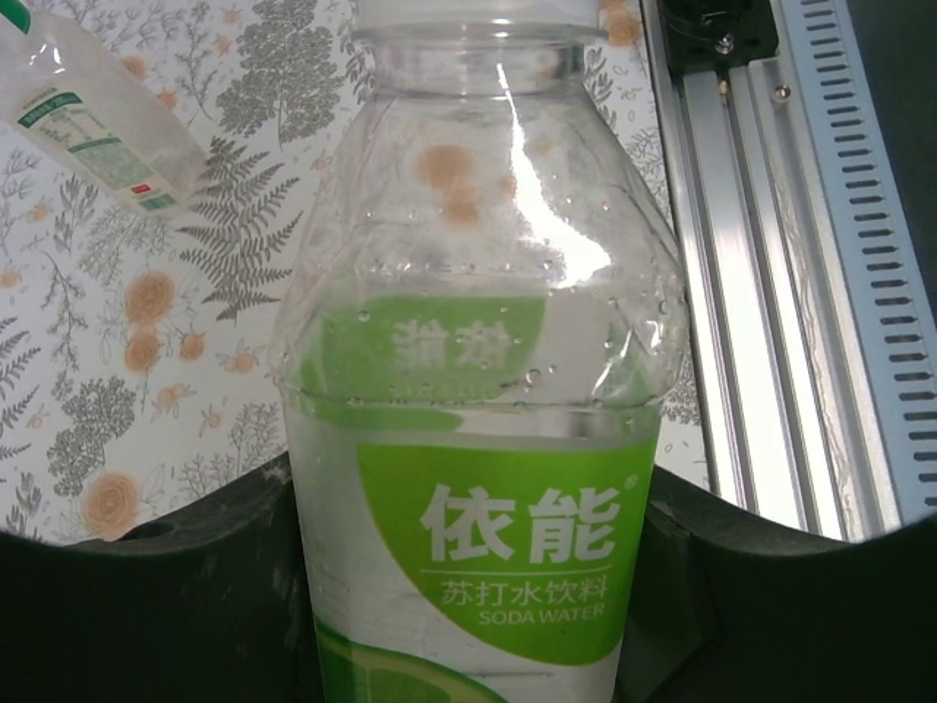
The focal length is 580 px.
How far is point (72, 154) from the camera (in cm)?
36.4
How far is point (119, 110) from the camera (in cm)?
35.0
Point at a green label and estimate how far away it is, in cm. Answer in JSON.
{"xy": [516, 541], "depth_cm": 7.3}
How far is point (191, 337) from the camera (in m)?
0.403
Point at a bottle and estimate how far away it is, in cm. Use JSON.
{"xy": [69, 95], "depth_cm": 32.7}
